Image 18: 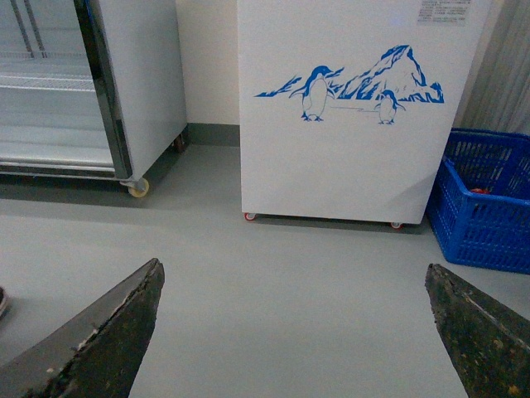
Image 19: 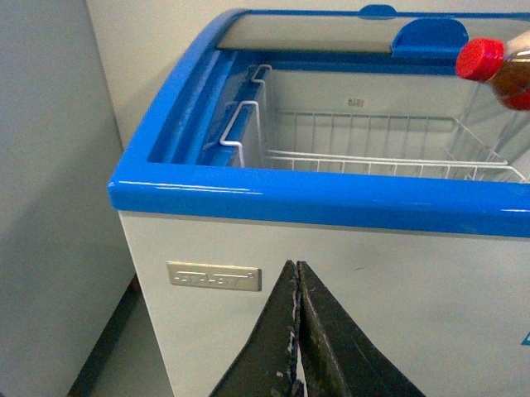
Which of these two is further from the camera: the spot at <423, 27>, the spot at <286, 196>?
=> the spot at <423, 27>
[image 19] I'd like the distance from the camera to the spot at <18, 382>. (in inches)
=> 22.6 in
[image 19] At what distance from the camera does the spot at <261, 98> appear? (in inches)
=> 19.8 in
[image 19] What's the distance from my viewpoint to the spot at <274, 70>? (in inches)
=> 25.9 in
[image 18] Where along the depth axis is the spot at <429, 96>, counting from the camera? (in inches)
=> 28.2 in
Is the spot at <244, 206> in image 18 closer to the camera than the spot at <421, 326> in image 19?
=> nope
